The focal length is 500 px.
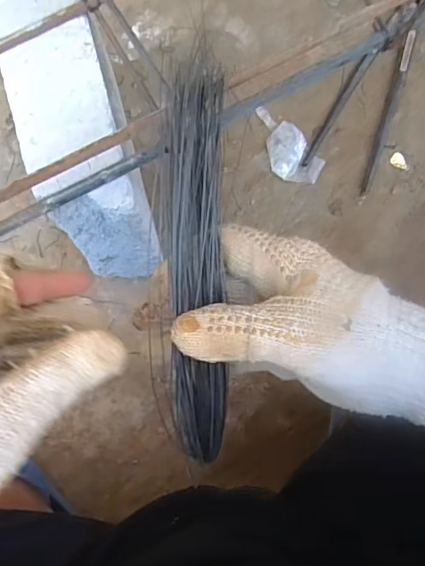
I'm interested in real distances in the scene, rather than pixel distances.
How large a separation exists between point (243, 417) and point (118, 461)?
14.6 cm

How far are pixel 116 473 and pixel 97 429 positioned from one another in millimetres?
52

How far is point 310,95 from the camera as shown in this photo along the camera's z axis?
1.920ft

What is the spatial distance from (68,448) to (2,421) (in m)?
0.397

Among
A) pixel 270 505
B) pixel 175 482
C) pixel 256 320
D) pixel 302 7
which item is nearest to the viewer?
pixel 256 320

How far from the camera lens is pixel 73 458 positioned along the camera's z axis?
1.801 ft

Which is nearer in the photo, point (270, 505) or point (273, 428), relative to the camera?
point (270, 505)

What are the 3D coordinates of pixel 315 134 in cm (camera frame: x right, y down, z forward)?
(12.0, -17.2, 58.3)

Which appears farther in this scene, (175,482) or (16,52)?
(175,482)

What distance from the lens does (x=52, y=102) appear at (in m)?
0.380

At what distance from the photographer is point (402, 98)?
59.5 cm

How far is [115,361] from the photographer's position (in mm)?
197

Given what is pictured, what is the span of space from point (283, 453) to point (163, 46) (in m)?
0.485

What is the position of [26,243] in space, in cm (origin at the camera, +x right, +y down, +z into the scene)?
(-21.2, -4.5, 57.0)

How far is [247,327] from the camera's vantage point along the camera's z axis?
0.229 m

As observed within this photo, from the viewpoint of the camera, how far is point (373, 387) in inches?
8.75

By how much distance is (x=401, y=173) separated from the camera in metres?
0.592

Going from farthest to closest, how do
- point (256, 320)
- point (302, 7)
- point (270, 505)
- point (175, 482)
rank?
point (302, 7) > point (175, 482) > point (270, 505) > point (256, 320)

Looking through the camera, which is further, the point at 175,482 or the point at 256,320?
the point at 175,482

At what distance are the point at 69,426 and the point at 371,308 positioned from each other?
0.431m

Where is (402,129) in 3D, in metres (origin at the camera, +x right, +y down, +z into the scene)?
(0.223, -0.181, 0.592)

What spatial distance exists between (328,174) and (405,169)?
9.4 centimetres

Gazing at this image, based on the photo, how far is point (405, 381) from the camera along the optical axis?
0.715ft
